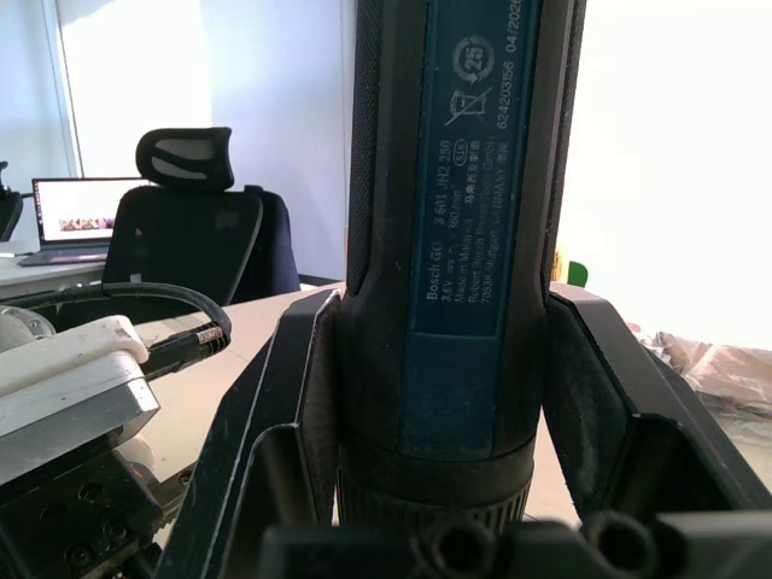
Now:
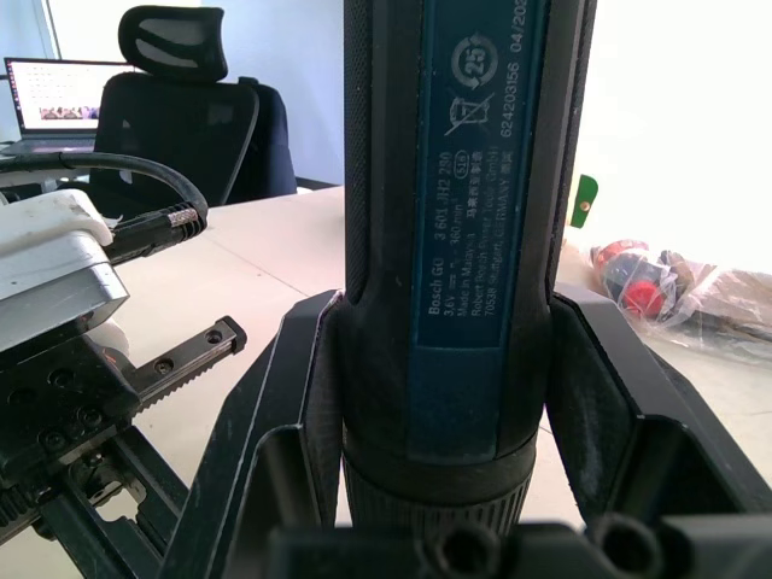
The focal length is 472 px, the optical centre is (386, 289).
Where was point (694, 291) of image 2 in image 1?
[691, 371]
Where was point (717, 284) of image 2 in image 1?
[713, 363]
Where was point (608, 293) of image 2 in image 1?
hidden
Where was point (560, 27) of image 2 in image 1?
on the gripper
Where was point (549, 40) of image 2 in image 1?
on the gripper
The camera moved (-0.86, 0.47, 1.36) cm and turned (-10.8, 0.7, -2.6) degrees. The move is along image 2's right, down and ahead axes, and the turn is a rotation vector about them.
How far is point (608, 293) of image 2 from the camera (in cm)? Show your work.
In image 1: hidden, so can't triangulate
Estimated depth ≈ 46.7 cm
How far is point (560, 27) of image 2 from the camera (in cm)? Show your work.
In image 1: it moves with the camera, so can't triangulate
Estimated depth ≈ 6.1 cm
